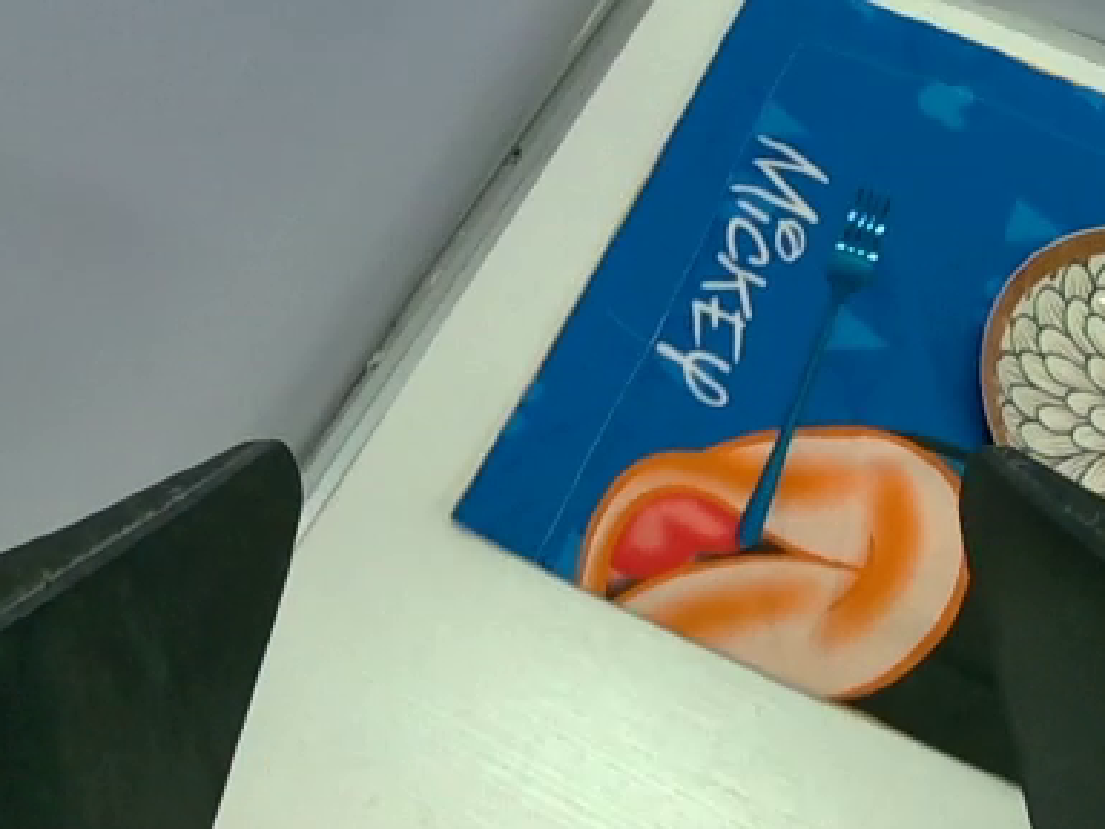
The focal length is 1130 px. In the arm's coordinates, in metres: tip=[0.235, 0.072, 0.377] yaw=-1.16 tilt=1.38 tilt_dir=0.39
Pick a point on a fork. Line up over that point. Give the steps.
Fork: at (805, 385)
Going straight down, the gripper lands at: (593, 793)
Offset right in the image ≈ 0.100 m
Offset up in the image ≈ 0.194 m
Image right, in the arm's axes = (cos(yaw), sin(yaw)) = (cos(-1.16), sin(-1.16)) = (0.399, -0.917)
Image up, in the arm's axes = (-sin(yaw), cos(yaw)) = (0.917, 0.399)
Move = offset right × image right + offset up × image up = 0.100 × (0.399, -0.917) + 0.194 × (0.917, 0.399) = (0.218, -0.014) m
Goal = tip + move = (0.235, 0.072) + (0.218, -0.014) = (0.453, 0.058) m
Length of the move = √(0.218² + (-0.014)²) = 0.218 m
Lined up to begin with (within 0.02 m)? 0.218 ≥ 0.02, so no
